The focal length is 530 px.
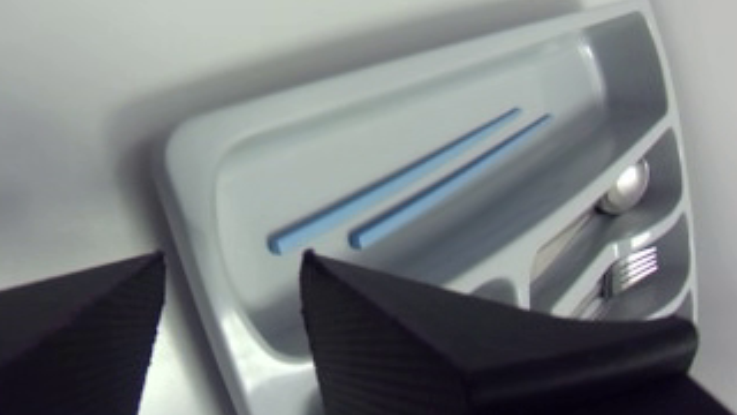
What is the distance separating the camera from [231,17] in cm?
18.3

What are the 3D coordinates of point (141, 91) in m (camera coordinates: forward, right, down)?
(0.161, -0.076, -0.039)

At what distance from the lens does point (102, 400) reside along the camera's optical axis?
0.221ft

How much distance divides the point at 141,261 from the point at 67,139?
7.9 cm

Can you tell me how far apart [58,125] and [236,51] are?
0.072m

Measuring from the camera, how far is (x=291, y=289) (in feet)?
0.637

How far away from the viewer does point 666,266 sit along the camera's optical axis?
0.372m

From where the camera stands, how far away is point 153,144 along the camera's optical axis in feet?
0.537

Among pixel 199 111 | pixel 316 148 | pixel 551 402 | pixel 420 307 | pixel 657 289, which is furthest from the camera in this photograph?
pixel 657 289

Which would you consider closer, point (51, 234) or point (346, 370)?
point (346, 370)

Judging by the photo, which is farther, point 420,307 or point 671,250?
point 671,250

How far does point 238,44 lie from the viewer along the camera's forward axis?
18.5 centimetres

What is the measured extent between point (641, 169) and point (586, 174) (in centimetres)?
12.8

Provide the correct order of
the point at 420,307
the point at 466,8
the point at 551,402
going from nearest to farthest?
the point at 551,402 → the point at 420,307 → the point at 466,8

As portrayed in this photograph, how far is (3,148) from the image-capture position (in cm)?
13.1

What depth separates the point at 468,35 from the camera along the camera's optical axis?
274mm

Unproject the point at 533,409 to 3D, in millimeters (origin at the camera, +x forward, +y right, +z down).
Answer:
(49, 18, 21)

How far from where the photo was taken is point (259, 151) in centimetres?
18.6

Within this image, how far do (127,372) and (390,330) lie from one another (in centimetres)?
4.8

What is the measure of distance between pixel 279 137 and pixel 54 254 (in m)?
0.091

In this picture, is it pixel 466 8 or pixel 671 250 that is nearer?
pixel 466 8

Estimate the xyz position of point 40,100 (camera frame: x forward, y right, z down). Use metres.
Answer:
(0.139, -0.102, -0.032)

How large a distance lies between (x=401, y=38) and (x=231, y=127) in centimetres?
12.4
